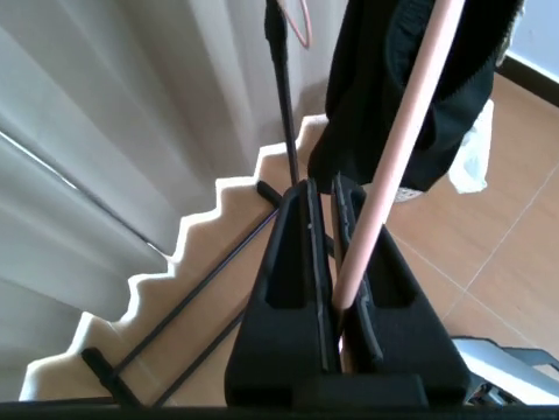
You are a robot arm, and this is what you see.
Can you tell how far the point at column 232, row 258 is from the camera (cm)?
129.8
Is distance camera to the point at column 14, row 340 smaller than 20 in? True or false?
False
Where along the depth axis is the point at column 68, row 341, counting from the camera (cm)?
118.2
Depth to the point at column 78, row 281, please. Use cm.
100.4
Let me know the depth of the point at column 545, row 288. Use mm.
1163
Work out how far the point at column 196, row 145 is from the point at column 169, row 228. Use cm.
29.8
